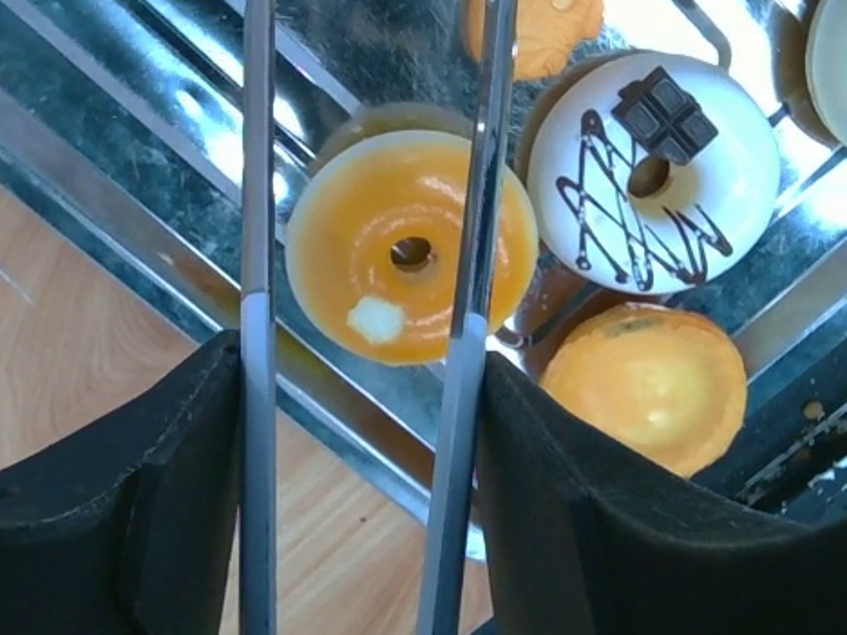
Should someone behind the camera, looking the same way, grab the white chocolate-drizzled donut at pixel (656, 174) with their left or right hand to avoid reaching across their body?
right
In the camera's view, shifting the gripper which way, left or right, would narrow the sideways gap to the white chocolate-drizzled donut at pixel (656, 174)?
right
